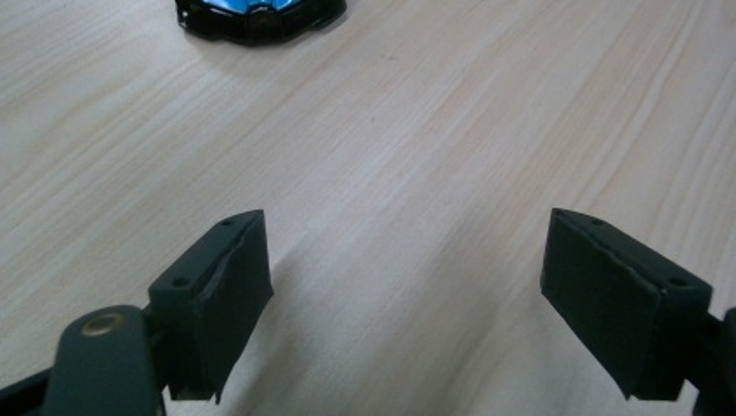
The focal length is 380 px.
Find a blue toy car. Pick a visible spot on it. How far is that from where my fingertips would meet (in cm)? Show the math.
Where the fingertips would meet: at (400, 233), depth: about 11.4 cm
Blue toy car: at (249, 21), depth: about 14.3 cm
Forward = object depth - fingertip depth = 14.3 - 11.4 = 2.9 cm
Right of the fingertips: about -5.5 cm
Down from the fingertips: about -7.9 cm
Total distance = sqrt(forward^2 + right^2 + down^2) = sqrt(2.9^2 + (-5.5)^2 + (-7.9)^2) = 10.1 cm
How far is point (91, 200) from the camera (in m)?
0.125
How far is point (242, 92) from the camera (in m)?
0.146
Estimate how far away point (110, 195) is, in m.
0.126
